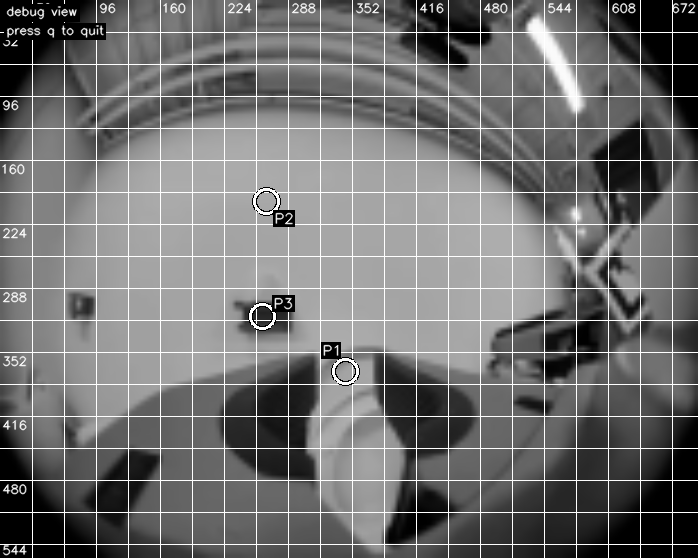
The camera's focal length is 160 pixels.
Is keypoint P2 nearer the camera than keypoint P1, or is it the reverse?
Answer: Keypoint P1.
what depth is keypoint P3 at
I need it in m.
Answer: 0.496 m.
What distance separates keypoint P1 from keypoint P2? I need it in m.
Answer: 0.719 m.
